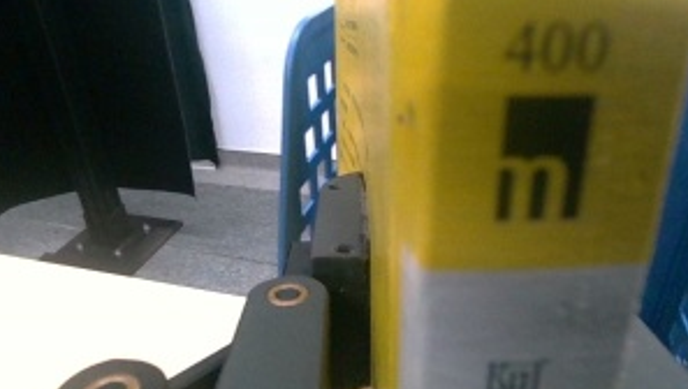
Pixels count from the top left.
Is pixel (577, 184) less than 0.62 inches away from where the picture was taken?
no
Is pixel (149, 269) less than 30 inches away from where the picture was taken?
no
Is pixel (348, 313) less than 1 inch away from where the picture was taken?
no
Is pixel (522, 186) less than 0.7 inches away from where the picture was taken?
no
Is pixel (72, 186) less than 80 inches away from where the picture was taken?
yes
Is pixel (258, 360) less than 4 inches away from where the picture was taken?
yes
